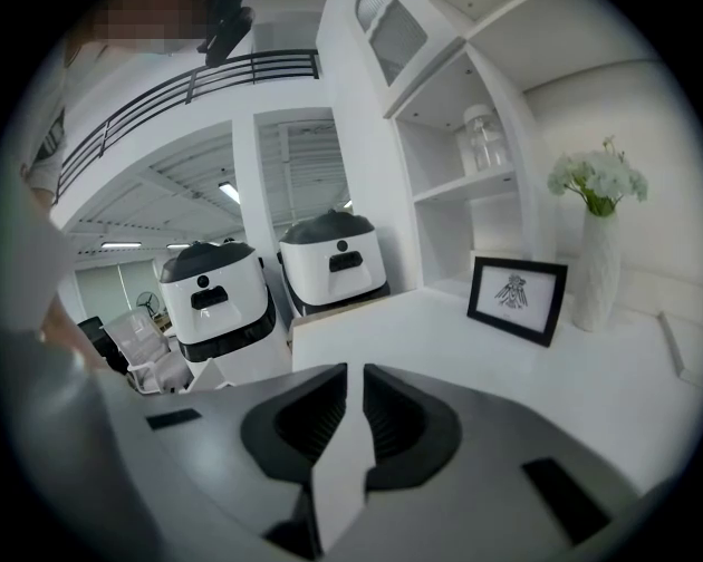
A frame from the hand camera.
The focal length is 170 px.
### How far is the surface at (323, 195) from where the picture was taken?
roughly 412.5 cm

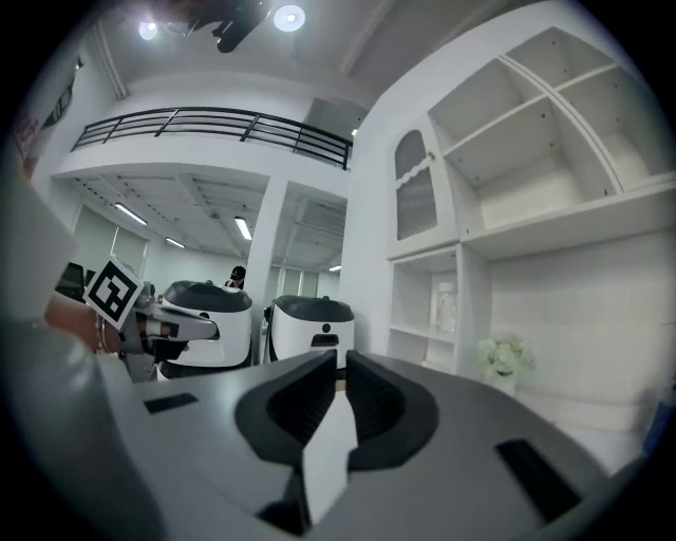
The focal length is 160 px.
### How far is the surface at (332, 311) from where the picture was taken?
roughly 92.5 cm

